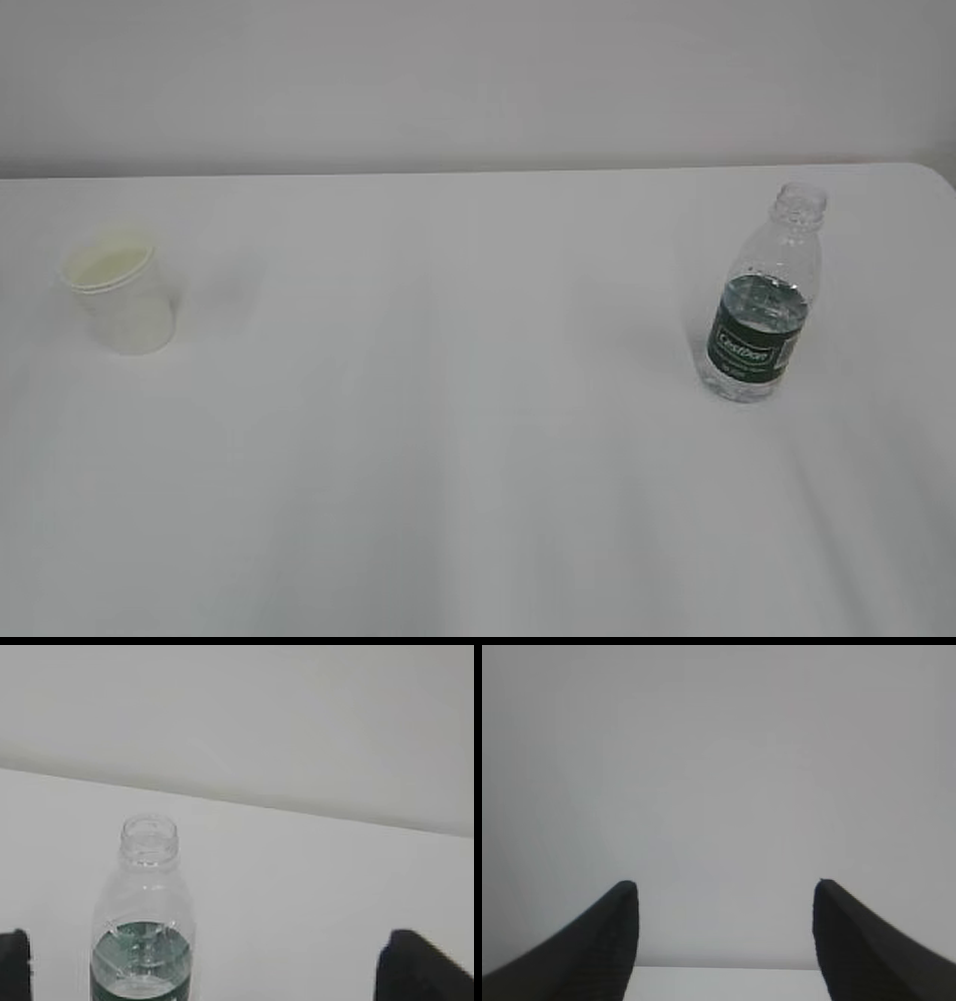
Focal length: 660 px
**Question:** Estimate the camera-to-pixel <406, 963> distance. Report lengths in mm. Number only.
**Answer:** 105

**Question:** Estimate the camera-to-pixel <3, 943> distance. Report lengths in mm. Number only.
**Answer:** 110

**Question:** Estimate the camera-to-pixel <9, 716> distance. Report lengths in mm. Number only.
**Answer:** 683

